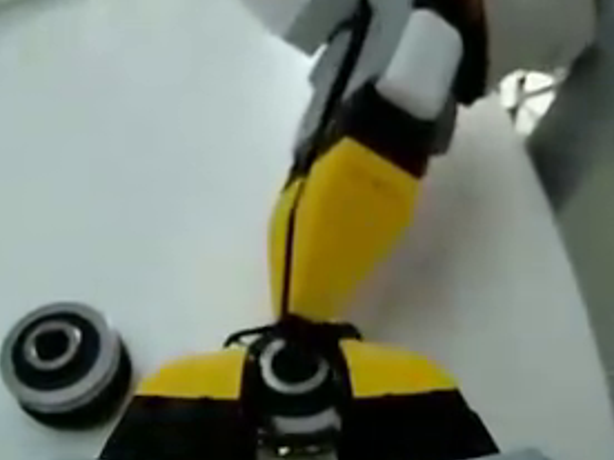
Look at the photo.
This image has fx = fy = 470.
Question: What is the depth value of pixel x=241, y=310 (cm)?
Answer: Roughly 16.9 cm.

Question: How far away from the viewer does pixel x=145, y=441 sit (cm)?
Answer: Around 7.1 cm.

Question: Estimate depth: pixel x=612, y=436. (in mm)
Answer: Pixel x=612, y=436 sits about 119 mm away.

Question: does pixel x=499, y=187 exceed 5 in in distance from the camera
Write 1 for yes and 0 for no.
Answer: 1

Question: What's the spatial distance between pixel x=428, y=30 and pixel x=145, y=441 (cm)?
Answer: Best guess: 12.9 cm.

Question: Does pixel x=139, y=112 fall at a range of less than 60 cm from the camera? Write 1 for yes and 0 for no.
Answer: 1

